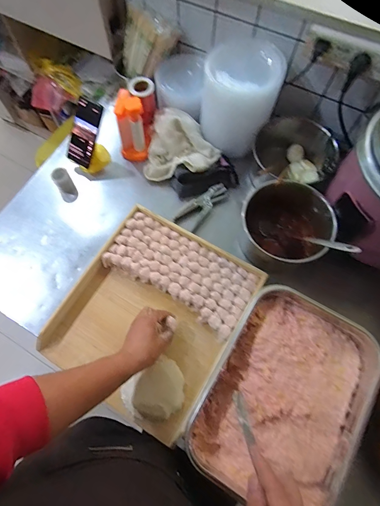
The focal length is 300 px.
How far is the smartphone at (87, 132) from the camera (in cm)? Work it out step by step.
Edge pixels: (91, 101), (78, 164)
Actual size across the view ≈ 16.5 cm
Size in the image = √((91 − 78)² + (164 − 101)²) = 64 px
Depth = focal length × actual size ÷ size in the image = 300 × 16.5 ÷ 64 = 77.3 cm
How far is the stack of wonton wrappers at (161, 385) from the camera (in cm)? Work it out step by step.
Edge pixels: (161, 356), (161, 421)
Actual size across the view ≈ 12.9 cm
Size in the image = 421 − 356 = 65 px
Depth = focal length × actual size ÷ size in the image = 300 × 12.9 ÷ 65 = 59.5 cm
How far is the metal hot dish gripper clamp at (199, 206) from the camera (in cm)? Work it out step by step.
Edge pixels: (227, 188), (189, 230)
Actual size across the view ≈ 14.3 cm
Size in the image = √((227 − 189)² + (230 − 188)²) = 57 px
Depth = focal length × actual size ÷ size in the image = 300 × 14.3 ÷ 57 = 75.3 cm
